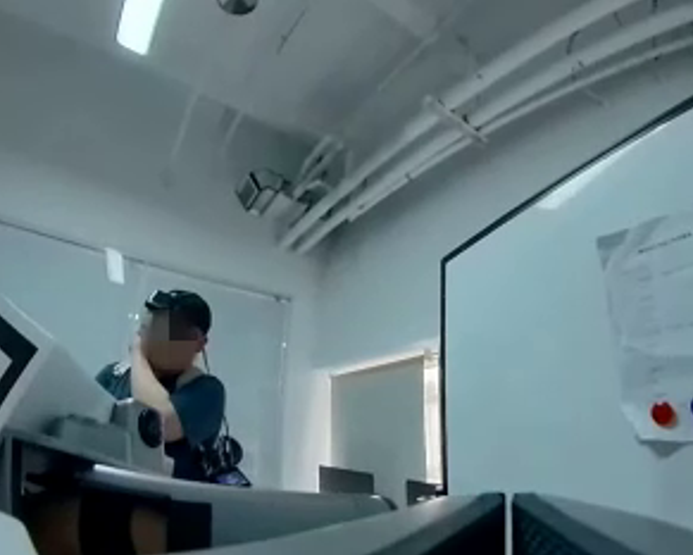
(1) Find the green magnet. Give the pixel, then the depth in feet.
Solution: There isn't a green magnet in this view.
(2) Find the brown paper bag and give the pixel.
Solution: There isn't a brown paper bag in this view.
